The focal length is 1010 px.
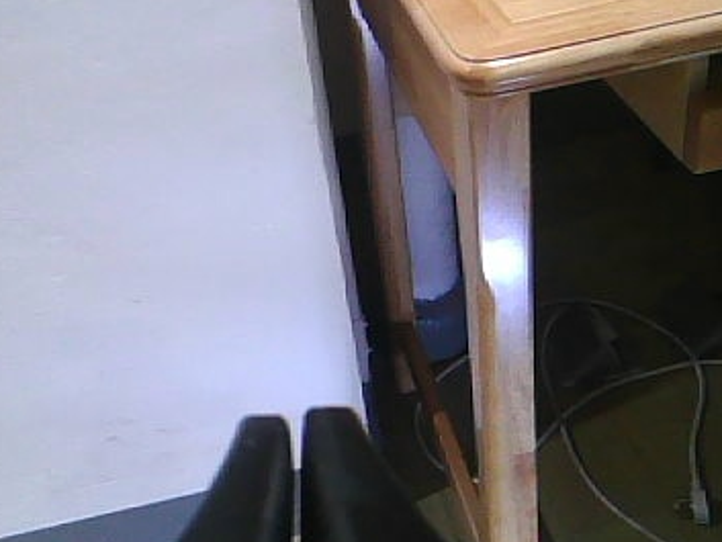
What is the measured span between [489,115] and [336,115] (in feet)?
1.841

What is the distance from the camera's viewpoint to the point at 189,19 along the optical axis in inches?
32.69

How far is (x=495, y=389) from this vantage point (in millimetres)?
773

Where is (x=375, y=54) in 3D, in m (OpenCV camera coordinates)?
(0.015, -0.228, 1.062)

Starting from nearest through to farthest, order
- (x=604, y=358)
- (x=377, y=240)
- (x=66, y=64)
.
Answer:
(x=66, y=64), (x=377, y=240), (x=604, y=358)

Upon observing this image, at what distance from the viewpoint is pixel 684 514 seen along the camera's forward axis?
1.238 m

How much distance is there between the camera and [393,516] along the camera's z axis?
0.093 metres

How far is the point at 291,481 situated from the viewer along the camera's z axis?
100mm

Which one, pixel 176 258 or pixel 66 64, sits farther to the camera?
pixel 176 258

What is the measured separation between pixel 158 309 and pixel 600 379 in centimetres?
67.9

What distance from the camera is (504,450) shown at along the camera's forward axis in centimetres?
81.2

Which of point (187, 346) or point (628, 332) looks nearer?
point (187, 346)

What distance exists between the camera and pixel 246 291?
3.313 ft

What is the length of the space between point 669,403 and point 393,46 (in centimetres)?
78.4

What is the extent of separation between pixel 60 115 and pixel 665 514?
0.836 metres

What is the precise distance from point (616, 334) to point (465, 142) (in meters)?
0.900

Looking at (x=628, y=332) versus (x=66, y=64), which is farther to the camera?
(x=628, y=332)

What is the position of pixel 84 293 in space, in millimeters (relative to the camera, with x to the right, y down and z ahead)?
(-267, 22, 968)

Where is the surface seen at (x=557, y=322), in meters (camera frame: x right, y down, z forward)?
(0.283, 0.074, 1.506)

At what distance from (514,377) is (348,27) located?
455mm

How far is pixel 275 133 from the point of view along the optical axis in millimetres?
913

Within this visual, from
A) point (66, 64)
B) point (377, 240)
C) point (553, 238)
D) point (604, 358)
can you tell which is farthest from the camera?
point (553, 238)

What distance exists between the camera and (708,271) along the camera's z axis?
5.111ft
